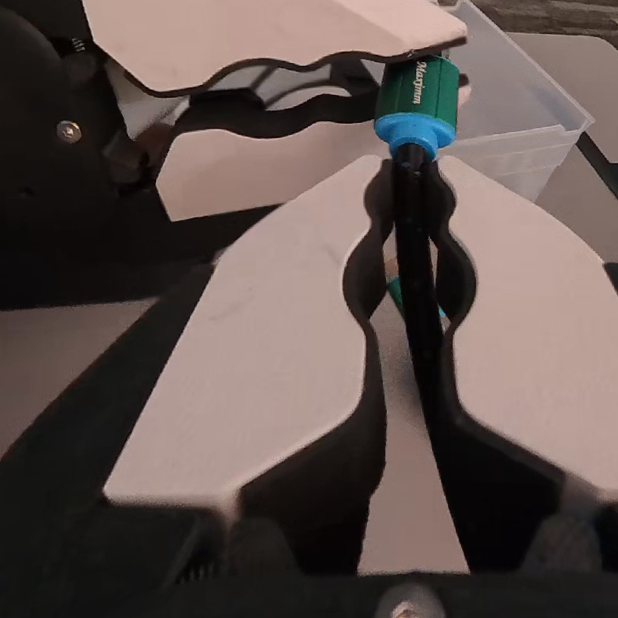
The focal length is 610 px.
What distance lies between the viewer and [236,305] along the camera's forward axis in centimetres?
9.3

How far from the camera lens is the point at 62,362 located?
15.95 inches

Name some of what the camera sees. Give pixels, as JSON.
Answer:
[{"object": "black braided cable", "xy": [419, 266]}, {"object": "clear plastic bin", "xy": [518, 140]}]

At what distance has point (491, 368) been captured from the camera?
3.05 inches

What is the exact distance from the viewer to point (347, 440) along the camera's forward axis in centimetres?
7.4
